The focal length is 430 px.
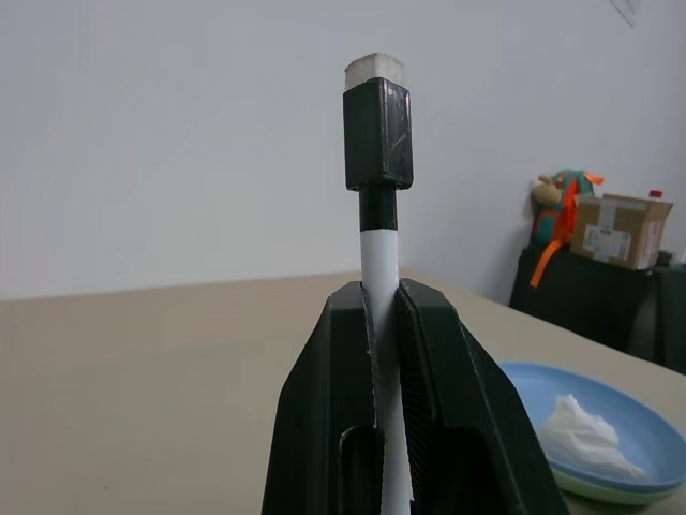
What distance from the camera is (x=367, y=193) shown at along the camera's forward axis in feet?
0.320

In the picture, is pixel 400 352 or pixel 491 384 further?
pixel 400 352

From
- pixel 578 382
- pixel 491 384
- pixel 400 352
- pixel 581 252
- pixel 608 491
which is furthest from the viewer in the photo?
pixel 581 252

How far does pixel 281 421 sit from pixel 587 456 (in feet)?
1.165

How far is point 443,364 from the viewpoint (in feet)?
0.215

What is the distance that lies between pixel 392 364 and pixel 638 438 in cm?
41.6

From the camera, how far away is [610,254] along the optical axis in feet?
3.313

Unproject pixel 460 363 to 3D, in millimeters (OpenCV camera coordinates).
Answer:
(19, 16, 66)

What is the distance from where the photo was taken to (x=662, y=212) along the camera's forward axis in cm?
96.1

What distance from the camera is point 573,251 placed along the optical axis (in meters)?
1.086

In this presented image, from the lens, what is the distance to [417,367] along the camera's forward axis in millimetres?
69

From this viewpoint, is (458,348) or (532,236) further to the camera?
(532,236)

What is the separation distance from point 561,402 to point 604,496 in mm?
68

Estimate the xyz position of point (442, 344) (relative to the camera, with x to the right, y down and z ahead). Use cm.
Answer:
(1.6, 1.4, 6.9)

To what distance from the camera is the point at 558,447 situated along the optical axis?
33.2cm

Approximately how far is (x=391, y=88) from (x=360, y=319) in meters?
0.056

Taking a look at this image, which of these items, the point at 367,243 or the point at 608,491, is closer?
the point at 367,243

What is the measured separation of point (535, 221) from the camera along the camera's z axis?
114.5 cm

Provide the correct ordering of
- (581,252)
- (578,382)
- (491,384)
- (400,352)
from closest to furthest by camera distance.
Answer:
1. (491,384)
2. (400,352)
3. (578,382)
4. (581,252)

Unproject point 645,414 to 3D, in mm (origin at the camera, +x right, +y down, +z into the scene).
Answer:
(290, 148, 397)

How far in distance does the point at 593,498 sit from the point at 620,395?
0.153 m

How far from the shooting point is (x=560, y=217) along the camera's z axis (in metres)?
1.108

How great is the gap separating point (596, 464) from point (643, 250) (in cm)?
82.6
